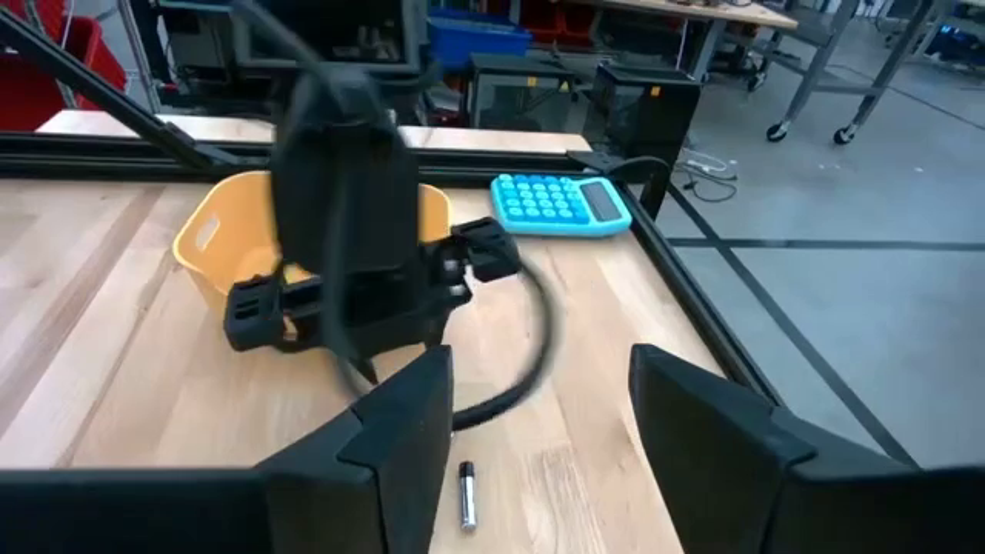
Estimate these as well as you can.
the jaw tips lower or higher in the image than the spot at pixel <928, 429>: higher
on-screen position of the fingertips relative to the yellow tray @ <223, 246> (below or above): below
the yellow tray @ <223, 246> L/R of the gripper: left
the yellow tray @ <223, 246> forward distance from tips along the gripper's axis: 31.3 cm
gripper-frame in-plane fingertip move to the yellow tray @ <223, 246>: left: 24.2 cm, then down: 6.8 cm
